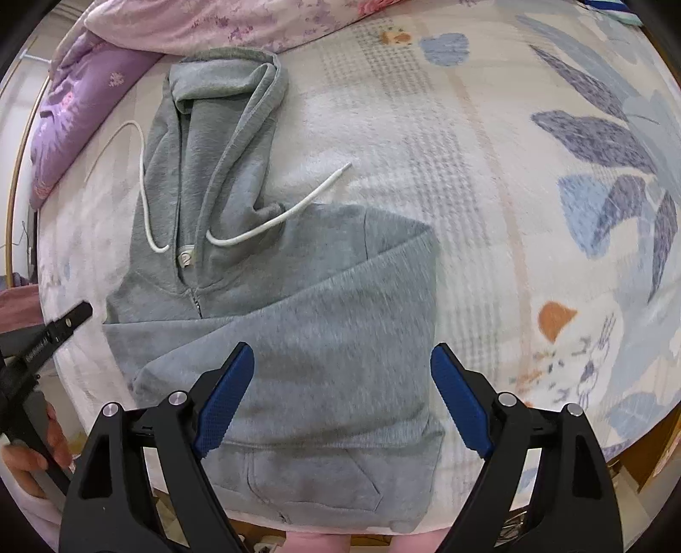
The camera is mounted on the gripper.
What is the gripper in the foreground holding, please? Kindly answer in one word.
Nothing
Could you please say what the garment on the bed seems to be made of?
It seems to be made of a soft, fleecy fabric.
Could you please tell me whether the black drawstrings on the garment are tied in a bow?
The drawstrings are white and untied.
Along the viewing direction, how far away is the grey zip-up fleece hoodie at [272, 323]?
About 21.5 cm from the camera.
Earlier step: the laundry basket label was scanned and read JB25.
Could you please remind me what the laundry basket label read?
It read JB25.
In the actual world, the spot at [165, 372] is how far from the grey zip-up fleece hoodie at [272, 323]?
Around 17.2 cm.
